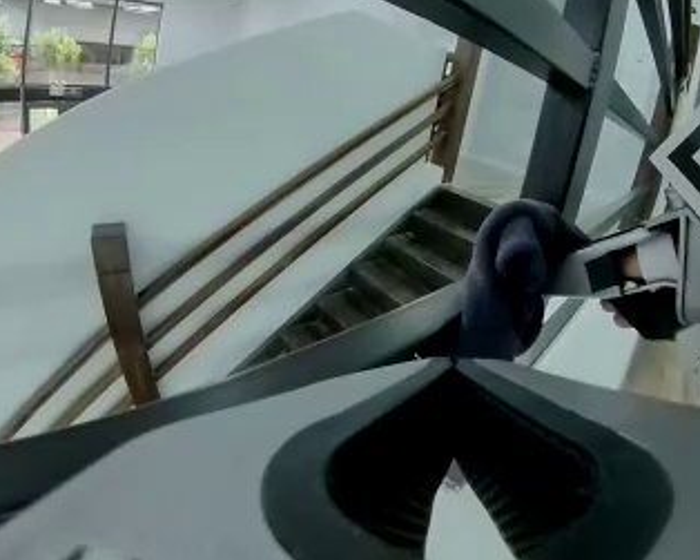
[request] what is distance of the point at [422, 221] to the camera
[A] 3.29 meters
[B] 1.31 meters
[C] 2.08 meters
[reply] C
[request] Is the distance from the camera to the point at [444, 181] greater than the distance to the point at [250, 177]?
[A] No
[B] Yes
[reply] B
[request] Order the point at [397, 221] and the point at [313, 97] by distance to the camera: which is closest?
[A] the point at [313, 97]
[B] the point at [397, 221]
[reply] A
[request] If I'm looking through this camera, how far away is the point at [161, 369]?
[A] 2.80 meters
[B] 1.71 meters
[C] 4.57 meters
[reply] B
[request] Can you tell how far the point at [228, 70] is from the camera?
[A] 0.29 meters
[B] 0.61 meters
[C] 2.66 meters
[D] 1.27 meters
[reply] D
